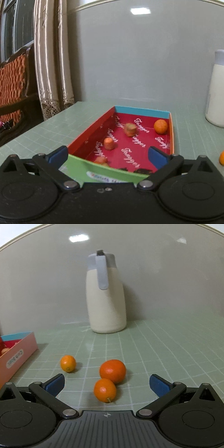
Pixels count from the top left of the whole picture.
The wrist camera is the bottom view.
- Not the pixel distance, the real one: how far is the small orange near (68, 363) from the larger orange near (112, 371)?
- 3.6 inches
- Not the pixel distance, the real one: how far is the box near (12, 357) from the grey lid near (111, 260)?
- 15.0 inches
- Find the depth of the box near (12, 357).
- 9.5 inches
- Measure the width of the small orange near (68, 363) from the image.
- 1.3 inches
